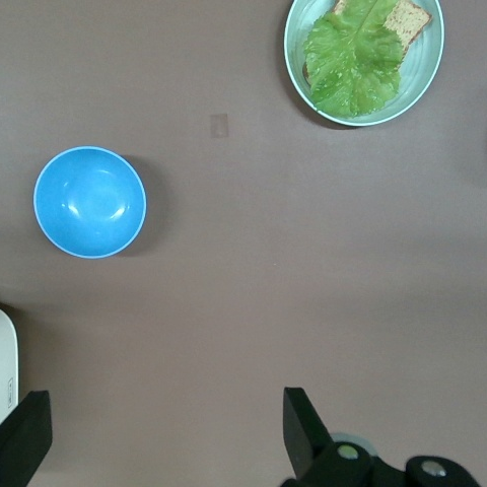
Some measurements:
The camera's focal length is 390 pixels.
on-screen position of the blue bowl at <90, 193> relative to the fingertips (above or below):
above
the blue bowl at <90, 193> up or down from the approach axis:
up
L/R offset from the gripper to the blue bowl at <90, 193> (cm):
left 12
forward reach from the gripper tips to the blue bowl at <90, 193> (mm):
356
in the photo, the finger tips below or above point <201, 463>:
above
